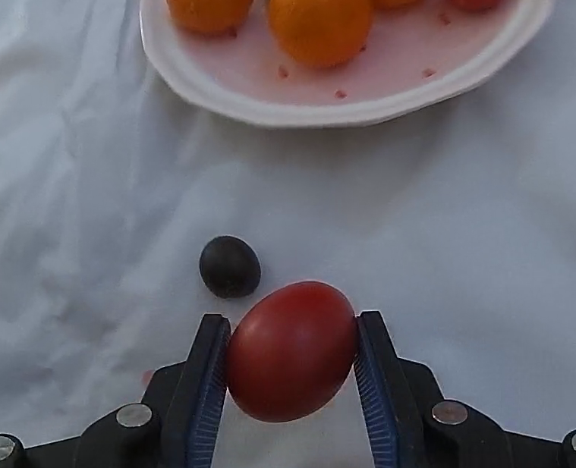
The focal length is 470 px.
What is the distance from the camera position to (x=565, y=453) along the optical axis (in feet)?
0.21

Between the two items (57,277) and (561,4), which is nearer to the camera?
(561,4)

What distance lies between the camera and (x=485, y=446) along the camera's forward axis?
0.07 meters

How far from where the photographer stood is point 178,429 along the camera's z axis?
76 mm

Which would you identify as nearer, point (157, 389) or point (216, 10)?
point (157, 389)

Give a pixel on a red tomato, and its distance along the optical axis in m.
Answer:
(292, 353), 0.105 m

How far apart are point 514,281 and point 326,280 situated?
6.6 cm

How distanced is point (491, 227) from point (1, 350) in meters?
0.22

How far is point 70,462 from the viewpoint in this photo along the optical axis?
7.0 centimetres

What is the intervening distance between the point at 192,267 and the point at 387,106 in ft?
0.32

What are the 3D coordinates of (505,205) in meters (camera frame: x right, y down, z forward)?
(0.074, -0.009, 0.148)

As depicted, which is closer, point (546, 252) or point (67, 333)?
point (546, 252)

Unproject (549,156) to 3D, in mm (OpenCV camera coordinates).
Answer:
(92, -26, 145)

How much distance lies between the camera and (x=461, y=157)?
15.8 cm

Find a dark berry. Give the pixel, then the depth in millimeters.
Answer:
(229, 266), 169 millimeters

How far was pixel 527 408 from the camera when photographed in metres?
0.13

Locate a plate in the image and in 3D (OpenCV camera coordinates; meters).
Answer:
(535, 8), at (0.092, -0.083, 0.142)

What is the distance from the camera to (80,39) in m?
0.23

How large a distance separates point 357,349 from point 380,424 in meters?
0.03

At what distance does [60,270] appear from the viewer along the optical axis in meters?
0.20
